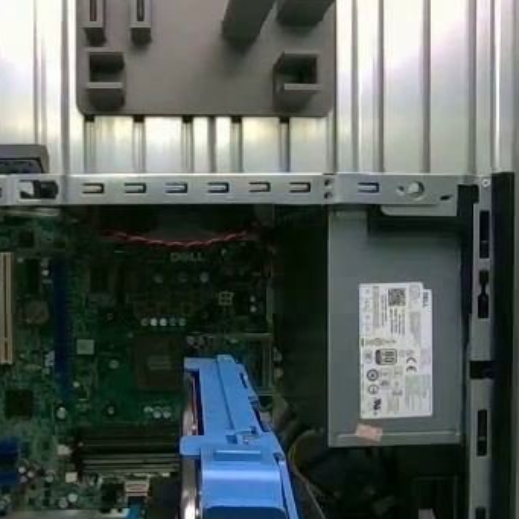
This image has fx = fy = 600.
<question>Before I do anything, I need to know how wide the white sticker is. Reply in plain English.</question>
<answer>A grasp on the white sticker requires a jaw opening of about 1.6 inches.</answer>
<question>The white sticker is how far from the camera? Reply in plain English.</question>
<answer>From the lens, the white sticker is about 13.5 inches away.</answer>
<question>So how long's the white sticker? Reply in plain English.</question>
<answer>Tip to tip, the white sticker measures about 3.0 inches.</answer>
